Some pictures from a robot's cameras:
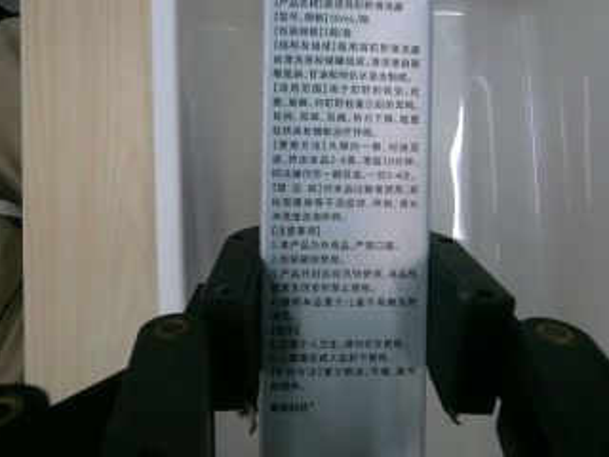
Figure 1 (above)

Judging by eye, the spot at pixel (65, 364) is 242 mm from the camera.
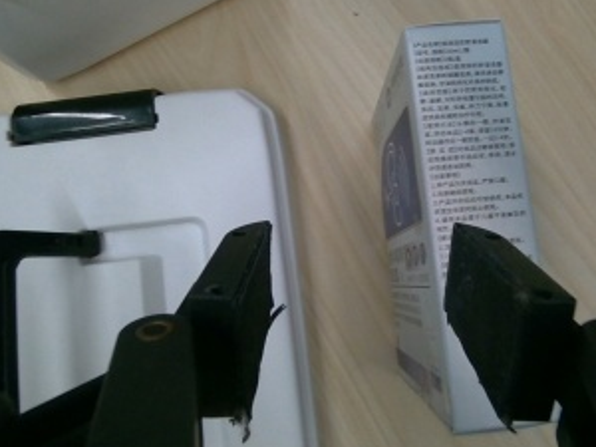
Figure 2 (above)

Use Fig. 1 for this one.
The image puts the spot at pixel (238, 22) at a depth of 244 mm.
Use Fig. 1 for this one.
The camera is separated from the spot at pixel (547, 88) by 237 mm.
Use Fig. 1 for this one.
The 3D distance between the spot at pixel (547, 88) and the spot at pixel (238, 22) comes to 182 mm.
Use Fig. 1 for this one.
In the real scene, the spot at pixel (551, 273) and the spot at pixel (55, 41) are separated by 323 mm, point to point.
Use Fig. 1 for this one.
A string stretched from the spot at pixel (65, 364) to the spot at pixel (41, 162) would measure 122 mm.
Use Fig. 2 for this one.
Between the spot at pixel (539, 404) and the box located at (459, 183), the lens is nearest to the spot at pixel (539, 404).
